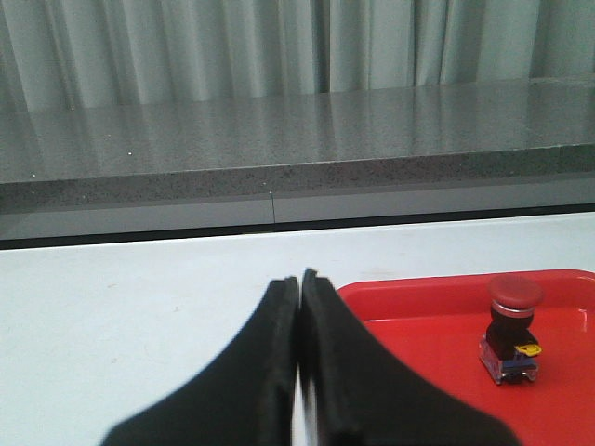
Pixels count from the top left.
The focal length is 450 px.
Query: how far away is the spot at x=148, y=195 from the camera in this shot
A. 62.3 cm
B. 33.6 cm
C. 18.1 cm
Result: A
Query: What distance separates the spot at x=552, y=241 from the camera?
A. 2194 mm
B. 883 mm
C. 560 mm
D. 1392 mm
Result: C
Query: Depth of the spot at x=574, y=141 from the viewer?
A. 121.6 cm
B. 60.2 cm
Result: B
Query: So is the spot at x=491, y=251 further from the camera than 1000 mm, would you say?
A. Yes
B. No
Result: B
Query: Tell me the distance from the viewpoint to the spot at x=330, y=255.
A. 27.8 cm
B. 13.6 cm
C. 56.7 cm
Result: C
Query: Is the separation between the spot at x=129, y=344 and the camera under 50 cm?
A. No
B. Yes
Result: B
